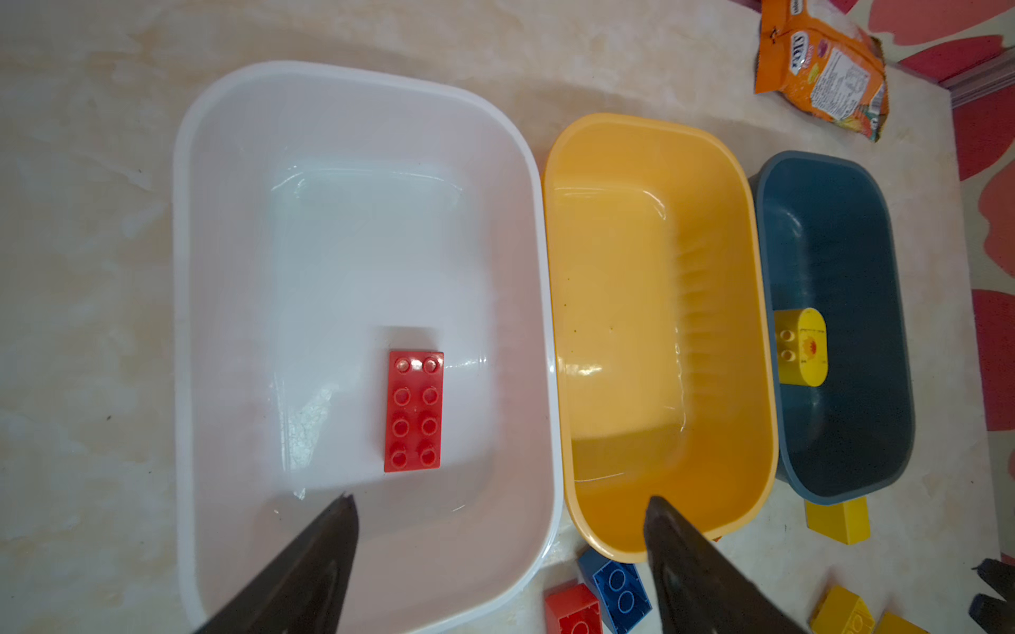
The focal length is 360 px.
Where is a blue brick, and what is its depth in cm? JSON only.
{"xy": [611, 577], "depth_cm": 24.2}
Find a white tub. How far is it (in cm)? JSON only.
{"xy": [361, 239], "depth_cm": 22.2}
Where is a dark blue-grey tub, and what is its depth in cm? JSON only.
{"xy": [847, 428], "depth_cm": 32.5}
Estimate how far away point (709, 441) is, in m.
0.277
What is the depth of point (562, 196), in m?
0.271
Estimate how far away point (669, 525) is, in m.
0.082
